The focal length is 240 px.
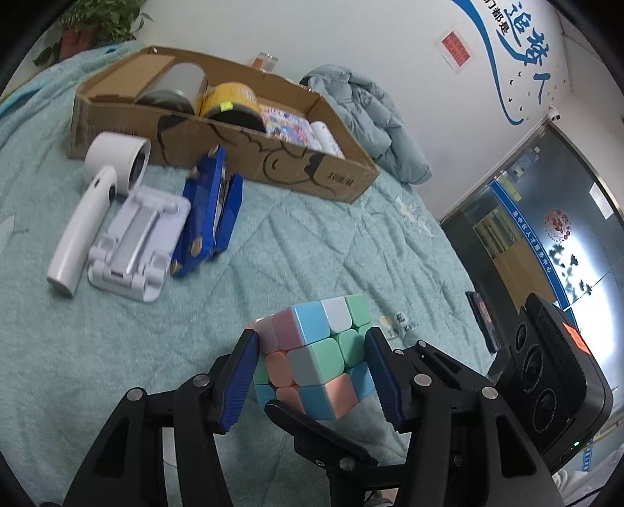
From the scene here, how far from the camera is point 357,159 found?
16.77 inches

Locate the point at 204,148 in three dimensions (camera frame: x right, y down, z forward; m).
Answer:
(-0.128, -0.144, 0.239)

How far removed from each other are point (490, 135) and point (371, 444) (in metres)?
2.491

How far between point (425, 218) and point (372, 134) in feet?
0.995

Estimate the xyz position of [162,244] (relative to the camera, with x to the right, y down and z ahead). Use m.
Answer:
(-0.131, -0.022, 0.178)

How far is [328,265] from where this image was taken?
0.994ft

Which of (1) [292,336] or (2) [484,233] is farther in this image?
(2) [484,233]

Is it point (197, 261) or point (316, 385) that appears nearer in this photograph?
point (316, 385)

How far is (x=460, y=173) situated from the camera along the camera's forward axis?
1.923 m

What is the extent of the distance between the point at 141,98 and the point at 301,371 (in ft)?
0.976

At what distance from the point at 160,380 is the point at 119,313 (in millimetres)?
60

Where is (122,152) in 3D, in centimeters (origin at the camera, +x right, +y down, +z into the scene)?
(-18.1, -11.1, 15.3)

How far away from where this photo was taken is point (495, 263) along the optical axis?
83.70 inches

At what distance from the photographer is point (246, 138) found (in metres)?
0.250

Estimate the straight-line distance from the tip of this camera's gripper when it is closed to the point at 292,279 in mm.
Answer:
132

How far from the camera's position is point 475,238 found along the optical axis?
232.4 cm

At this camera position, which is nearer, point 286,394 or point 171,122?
point 286,394

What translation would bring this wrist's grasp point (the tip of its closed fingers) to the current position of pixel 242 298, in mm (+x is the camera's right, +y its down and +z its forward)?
(-64, -8, 83)

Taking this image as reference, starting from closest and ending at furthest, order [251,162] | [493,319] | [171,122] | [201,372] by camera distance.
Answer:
1. [201,372]
2. [171,122]
3. [251,162]
4. [493,319]

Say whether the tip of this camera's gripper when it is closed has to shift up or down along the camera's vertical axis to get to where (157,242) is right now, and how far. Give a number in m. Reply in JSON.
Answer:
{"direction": "up", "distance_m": 0.058}

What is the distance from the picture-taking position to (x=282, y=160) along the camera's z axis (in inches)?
11.85

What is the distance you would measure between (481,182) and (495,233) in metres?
0.615

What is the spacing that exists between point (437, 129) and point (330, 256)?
1.704 m

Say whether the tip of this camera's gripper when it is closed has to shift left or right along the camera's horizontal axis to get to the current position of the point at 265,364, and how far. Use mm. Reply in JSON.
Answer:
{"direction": "left", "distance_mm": 24}

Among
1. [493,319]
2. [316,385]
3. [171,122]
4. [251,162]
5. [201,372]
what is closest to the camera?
[316,385]

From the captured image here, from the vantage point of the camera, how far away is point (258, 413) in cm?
16.6

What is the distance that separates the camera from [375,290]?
12.72 inches
